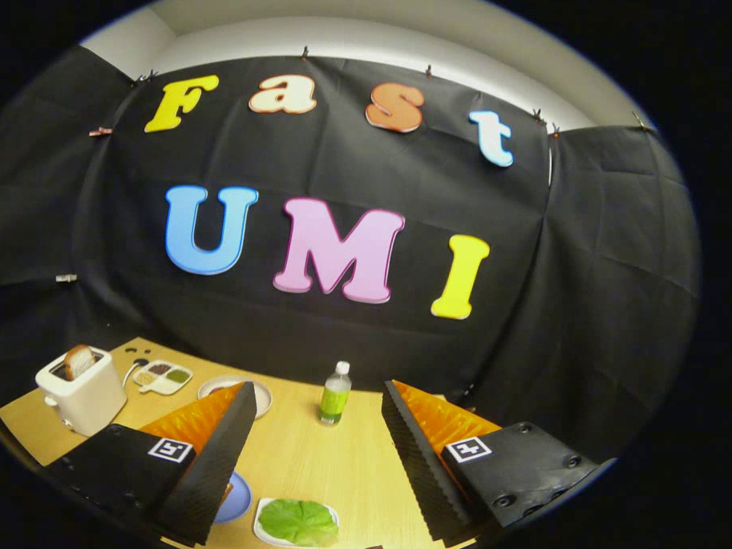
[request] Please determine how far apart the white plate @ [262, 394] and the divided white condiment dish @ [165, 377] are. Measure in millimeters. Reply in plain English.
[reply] Around 296 millimeters.
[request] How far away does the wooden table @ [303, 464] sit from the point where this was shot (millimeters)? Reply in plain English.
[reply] Estimated at 398 millimeters.
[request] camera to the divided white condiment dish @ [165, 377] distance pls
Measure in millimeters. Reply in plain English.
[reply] About 526 millimeters.
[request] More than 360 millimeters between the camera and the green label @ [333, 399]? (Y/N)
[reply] Y.
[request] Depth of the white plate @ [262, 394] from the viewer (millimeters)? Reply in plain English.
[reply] Depth: 603 millimeters.
